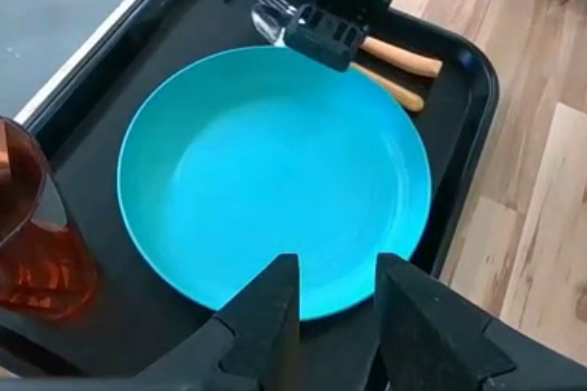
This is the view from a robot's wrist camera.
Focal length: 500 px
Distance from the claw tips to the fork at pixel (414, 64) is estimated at 43.5 centimeters.
